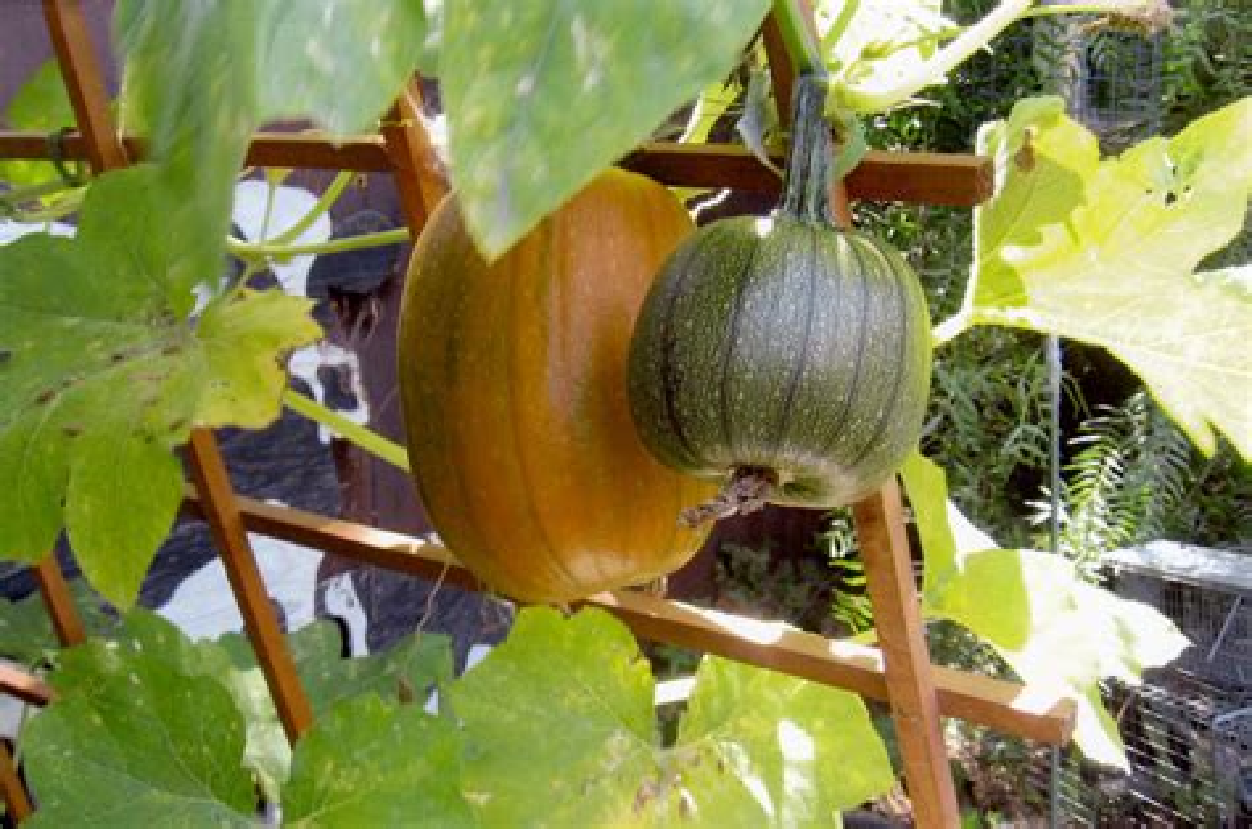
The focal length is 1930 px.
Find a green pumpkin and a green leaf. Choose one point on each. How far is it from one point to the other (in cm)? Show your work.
Green pumpkin: at (783, 349), depth ≈ 92.8 cm
Green leaf: at (1036, 613), depth ≈ 115.2 cm
Difference across the image ≈ 22.6 cm
Depth difference = 115.2 - 92.8 = 22.4 cm
Distance = sqrt(difference across the image^2 + depth difference^2) = sqrt(22.6^2 + 22.4^2) = 31.8 cm
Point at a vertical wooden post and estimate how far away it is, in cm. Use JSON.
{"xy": [246, 582], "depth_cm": 134.2}
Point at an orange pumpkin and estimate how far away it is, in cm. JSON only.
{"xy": [542, 397], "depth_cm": 99.8}
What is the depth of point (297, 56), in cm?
62.2
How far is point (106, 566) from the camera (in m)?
1.208
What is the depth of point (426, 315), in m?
1.022
